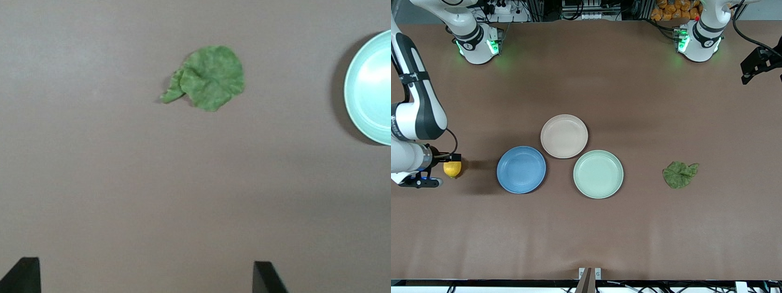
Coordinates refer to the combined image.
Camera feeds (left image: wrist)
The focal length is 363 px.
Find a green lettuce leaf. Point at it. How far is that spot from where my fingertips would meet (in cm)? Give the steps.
Where the fingertips would meet: pixel (147, 278), depth ≈ 16.4 cm
Green lettuce leaf: pixel (209, 77), depth ≈ 62.2 cm
Forward = object depth − fingertip depth = 62.2 − 16.4 = 45.8 cm
Right of the fingertips ≈ 7.8 cm
Down from the fingertips ≈ -17.2 cm
Total distance = √(forward² + right² + down²) = √(45.8² + 7.8² + (-17.2)²) = 49.5 cm
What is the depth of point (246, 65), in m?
0.628
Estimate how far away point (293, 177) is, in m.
0.653
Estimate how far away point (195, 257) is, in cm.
67.7
